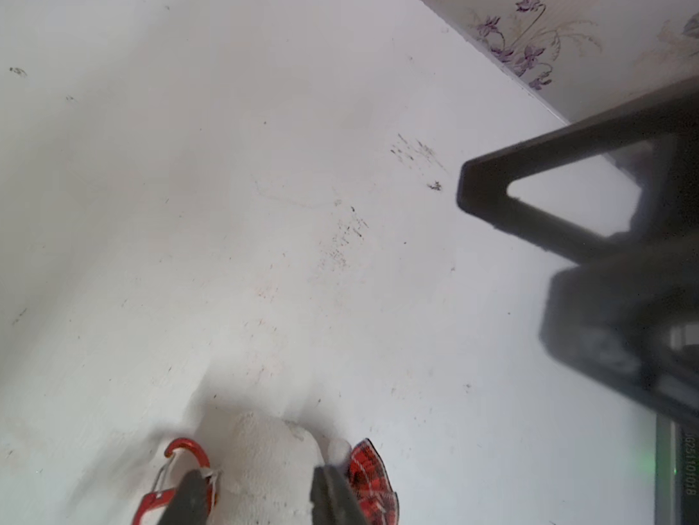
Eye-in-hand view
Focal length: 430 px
Measured from the camera, the surface at (x=429, y=314) is 30.2 cm away.
From the viewpoint of this photo, the surface at (x=395, y=75) is 35.9 cm away.
Looking at the surface at (x=25, y=99) and the surface at (x=443, y=40), what sits nearer the lens is the surface at (x=25, y=99).
Of the surface at (x=142, y=51) and the surface at (x=342, y=71), the one sitting further away is the surface at (x=342, y=71).
The camera sees the surface at (x=500, y=405) at a depth of 31.1 cm.
